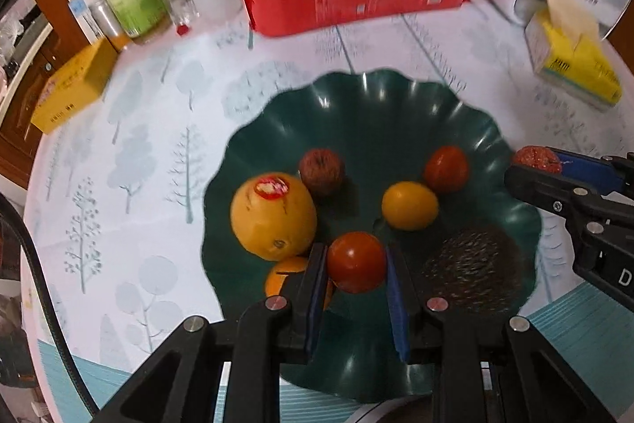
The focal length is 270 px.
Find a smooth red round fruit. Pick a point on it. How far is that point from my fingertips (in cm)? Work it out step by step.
Where the fingertips would meet: at (351, 254), depth: about 13.1 cm
Smooth red round fruit: at (356, 262), depth: about 10.4 cm
Ahead = object depth - fingertip depth = 10.4 - 13.1 = -2.7 cm
Right of the fingertips: about 0.2 cm
Down from the fingertips: about -0.4 cm
Distance = sqrt(ahead^2 + right^2 + down^2) = sqrt((-2.7)^2 + 0.2^2 + (-0.4)^2) = 2.7 cm
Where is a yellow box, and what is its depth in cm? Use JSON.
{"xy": [549, 52], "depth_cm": 22.4}
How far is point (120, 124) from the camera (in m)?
0.228
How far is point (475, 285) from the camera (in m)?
0.125
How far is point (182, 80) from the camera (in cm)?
24.8
